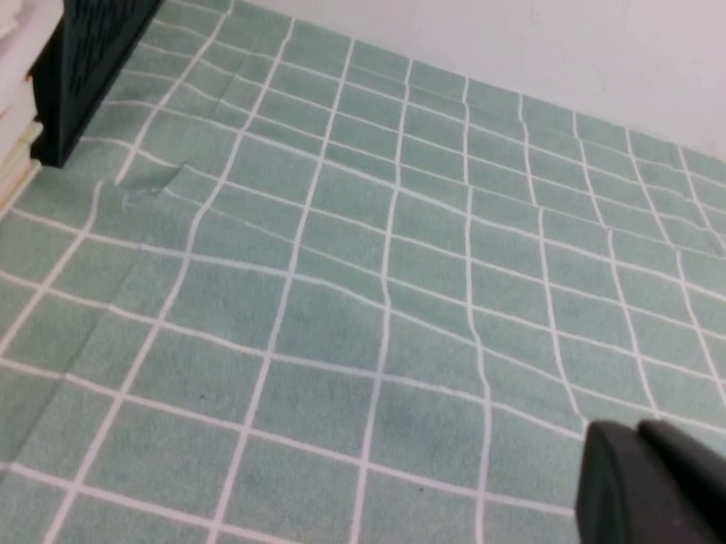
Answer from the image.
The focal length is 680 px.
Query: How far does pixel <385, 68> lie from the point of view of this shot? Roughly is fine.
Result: 21 inches.
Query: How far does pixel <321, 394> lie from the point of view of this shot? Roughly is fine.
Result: 11 inches.
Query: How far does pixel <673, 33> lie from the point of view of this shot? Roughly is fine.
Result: 21 inches.
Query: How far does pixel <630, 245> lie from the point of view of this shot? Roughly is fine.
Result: 18 inches.
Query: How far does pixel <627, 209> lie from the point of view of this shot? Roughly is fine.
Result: 19 inches.
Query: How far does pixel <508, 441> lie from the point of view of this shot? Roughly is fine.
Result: 12 inches.
